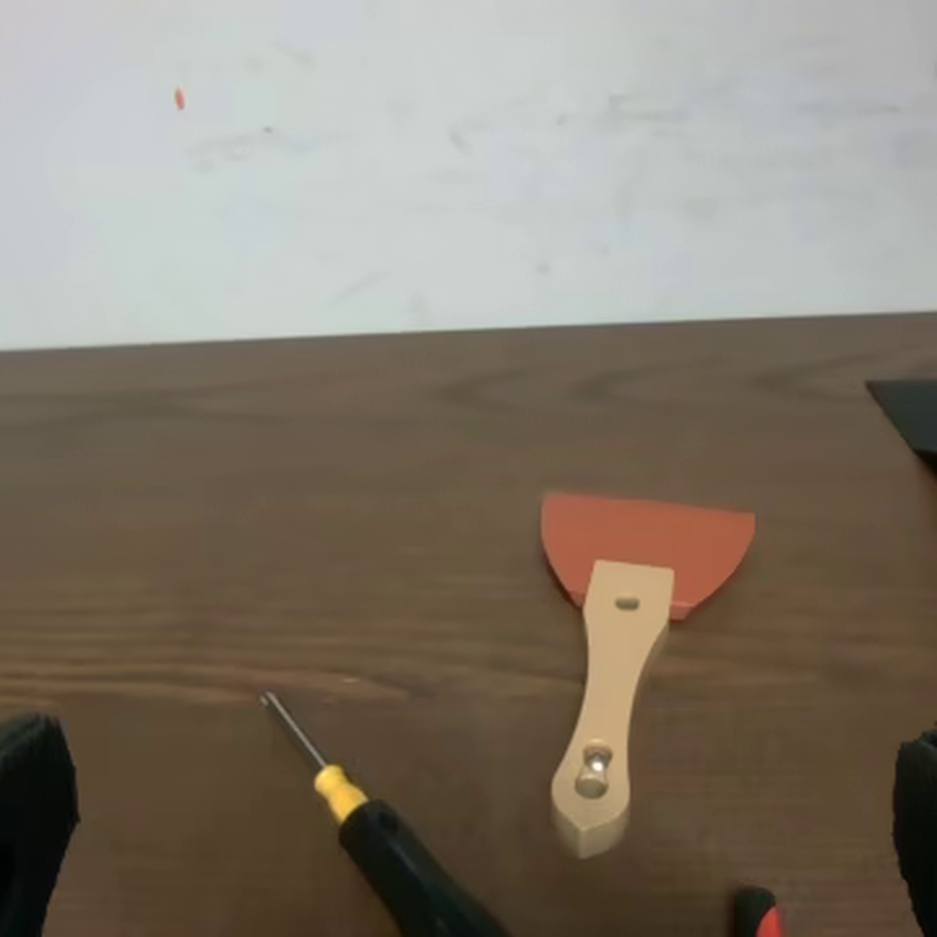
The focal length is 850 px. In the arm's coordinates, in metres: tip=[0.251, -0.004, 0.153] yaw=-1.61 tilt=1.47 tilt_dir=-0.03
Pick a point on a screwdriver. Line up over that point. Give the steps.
Screwdriver: pixel (376, 841)
Spot straight below the gripper: below the picture
Error right in the picture ~ -0.042 m
Error up in the picture ~ 0.094 m
Picture right, in the arm's axes = (cos(yaw), sin(yaw)) = (cos(-1.61), sin(-1.61)) = (-0.039, -0.999)
Picture up, in the arm's axes = (-sin(yaw), cos(yaw)) = (0.999, -0.039)
Move = error right * picture right + error up * picture up = -0.042 * (-0.039, -0.999) + 0.094 * (0.999, -0.039) = (0.096, 0.038) m
Target = tip + move = (0.251, -0.004) + (0.096, 0.038) = (0.347, 0.034) m
Distance to move = sqrt(0.096**2 + 0.038**2) = 0.103 m
Lined up to begin with (within 0.02 m)? 0.103 >= 0.02, so no
